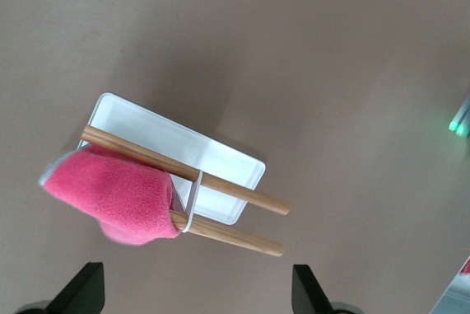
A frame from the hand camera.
Gripper pointing at the towel at pixel (x=123, y=192) with under 1 in of offset from its axis?
Answer: no
Would moving the gripper 10 in in its pointing direction leave it still before the towel at pixel (x=123, y=192)?
Answer: no
